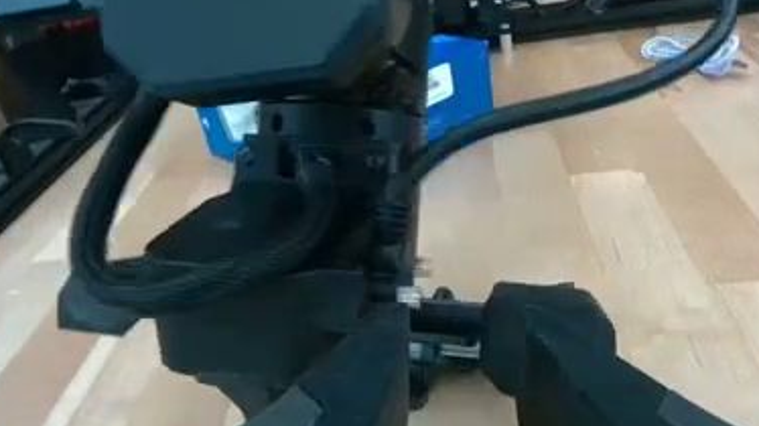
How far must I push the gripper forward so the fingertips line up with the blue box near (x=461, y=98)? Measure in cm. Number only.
42.0
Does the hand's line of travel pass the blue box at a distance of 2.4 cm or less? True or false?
False.
